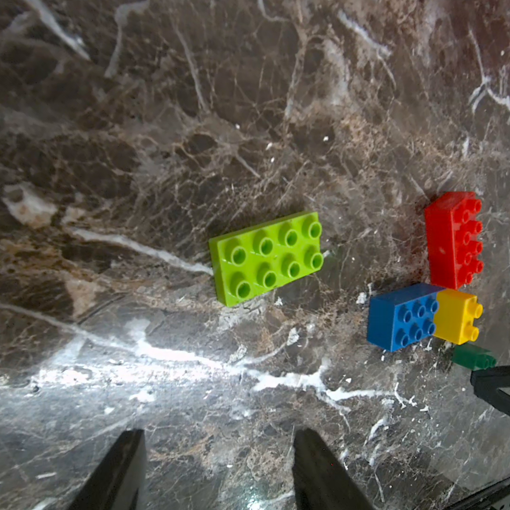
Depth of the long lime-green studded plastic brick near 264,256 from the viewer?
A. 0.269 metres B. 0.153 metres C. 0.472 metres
B
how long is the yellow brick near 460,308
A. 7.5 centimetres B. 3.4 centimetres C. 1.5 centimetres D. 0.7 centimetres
B
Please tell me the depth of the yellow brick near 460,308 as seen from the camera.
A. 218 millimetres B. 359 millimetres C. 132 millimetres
A
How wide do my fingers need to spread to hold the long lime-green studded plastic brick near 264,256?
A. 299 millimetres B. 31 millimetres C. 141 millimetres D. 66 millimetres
B
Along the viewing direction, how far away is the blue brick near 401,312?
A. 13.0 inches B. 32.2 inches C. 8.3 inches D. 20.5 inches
C
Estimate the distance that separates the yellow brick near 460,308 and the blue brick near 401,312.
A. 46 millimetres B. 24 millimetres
A
